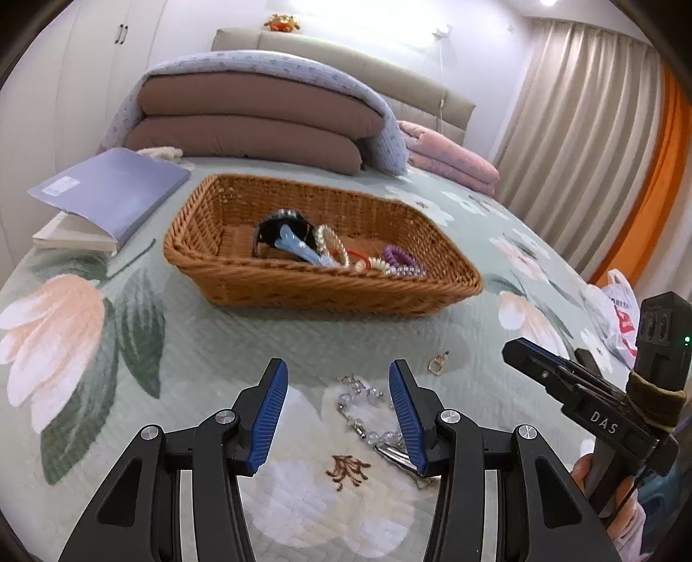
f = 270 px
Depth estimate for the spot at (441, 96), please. 1407mm
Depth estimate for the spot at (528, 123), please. 1412mm
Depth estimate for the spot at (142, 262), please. 216mm
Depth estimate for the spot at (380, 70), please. 1236mm
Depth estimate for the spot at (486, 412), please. 201mm
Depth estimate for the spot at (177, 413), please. 134mm
